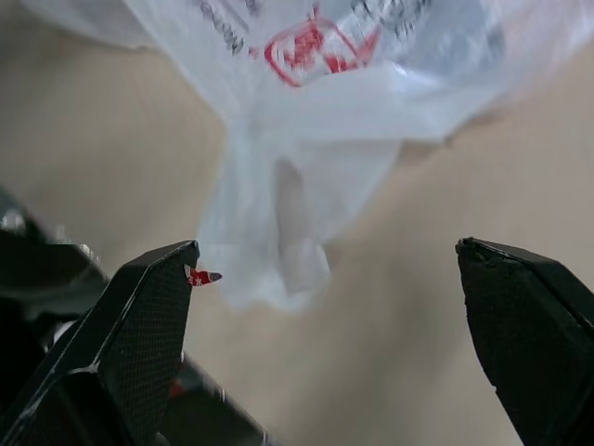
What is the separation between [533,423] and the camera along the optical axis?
0.067 meters

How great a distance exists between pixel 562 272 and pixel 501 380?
0.026m

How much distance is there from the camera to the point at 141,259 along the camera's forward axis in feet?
0.266

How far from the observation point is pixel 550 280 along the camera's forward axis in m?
0.069

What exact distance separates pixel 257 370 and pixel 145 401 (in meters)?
0.112

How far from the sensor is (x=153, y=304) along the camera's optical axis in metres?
0.072

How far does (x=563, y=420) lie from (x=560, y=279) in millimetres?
25

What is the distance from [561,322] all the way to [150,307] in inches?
2.92

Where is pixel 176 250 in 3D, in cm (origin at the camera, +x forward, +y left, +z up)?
(8.9, 2.8, -0.7)

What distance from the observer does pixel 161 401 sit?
7.2 centimetres

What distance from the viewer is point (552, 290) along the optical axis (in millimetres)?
67

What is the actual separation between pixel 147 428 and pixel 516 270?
3.07 inches

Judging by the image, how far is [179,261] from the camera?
88 millimetres

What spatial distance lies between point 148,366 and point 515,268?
0.248 feet

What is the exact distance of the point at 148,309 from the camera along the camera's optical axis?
0.227 feet

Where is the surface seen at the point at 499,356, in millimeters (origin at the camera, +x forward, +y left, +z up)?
(78, -45, -29)

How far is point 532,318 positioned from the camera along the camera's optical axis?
0.068m

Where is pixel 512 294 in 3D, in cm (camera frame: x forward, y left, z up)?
(7.5, -4.6, -1.5)
